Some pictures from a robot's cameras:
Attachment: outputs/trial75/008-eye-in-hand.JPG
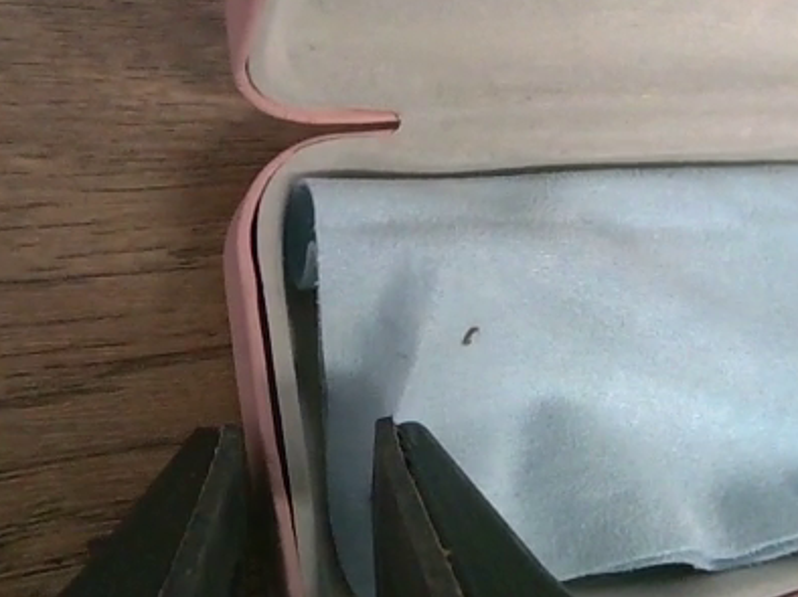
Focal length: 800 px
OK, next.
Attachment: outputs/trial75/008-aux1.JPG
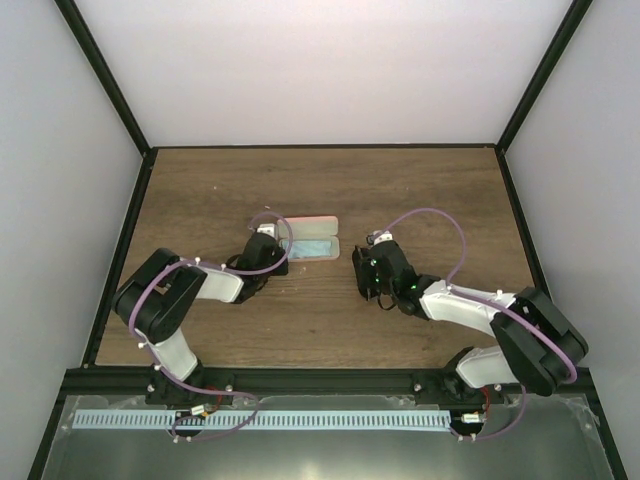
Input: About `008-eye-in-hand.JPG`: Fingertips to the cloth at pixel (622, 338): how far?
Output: ~4.8 centimeters
